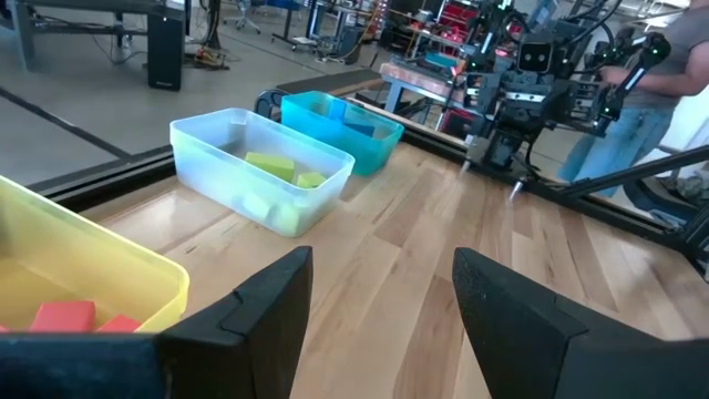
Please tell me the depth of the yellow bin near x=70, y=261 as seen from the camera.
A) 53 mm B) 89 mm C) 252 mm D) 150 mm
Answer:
C
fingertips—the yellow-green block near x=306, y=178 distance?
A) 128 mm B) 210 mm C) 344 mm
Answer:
C
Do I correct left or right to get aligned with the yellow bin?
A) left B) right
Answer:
A
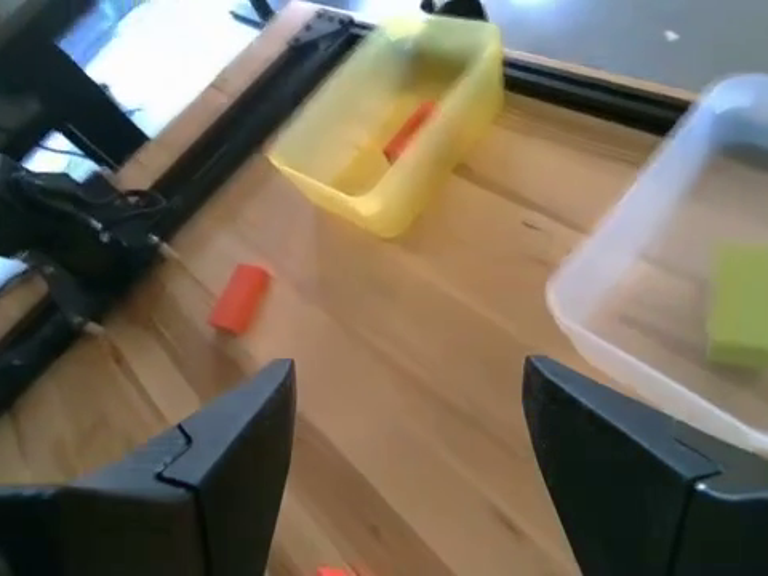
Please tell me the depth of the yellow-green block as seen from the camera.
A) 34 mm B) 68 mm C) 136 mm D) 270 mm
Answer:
D
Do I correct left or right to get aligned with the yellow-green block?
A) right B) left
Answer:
A
